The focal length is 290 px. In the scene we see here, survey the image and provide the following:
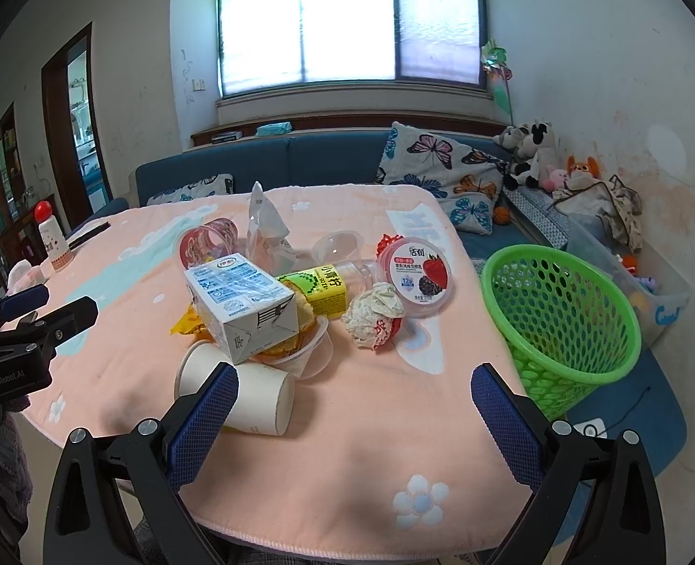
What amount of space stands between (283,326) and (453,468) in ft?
0.58

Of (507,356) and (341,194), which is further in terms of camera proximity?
(341,194)

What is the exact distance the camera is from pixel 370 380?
0.26 meters

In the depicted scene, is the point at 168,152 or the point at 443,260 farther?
the point at 168,152

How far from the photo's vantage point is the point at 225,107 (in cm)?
178.9

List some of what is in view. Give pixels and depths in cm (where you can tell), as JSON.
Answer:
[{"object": "strawberry yogurt cup", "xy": [420, 274], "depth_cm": 31.4}, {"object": "crumpled wrapper", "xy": [375, 321], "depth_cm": 26.5}, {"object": "blue-and-white milk carton", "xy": [239, 300], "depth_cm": 20.4}, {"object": "green basket", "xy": [563, 323], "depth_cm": 42.1}, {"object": "white paper cup", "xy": [244, 395]}, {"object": "clear plastic tub", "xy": [305, 352]}]

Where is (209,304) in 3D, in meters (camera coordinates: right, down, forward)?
(-0.105, 0.016, 0.200)

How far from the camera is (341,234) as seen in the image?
0.36 metres

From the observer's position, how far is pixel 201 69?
1.43 m

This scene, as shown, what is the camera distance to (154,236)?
55.0cm

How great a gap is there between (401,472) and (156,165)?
75.01 inches

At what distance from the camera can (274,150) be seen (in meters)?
1.33

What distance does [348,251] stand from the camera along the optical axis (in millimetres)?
358

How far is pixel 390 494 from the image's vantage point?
16.9cm

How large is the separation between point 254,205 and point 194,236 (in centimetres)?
13.7

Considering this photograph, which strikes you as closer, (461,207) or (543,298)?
(543,298)

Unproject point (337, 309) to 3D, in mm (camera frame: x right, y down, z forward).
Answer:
(-11, 29, 310)

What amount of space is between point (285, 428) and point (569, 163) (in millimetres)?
1357
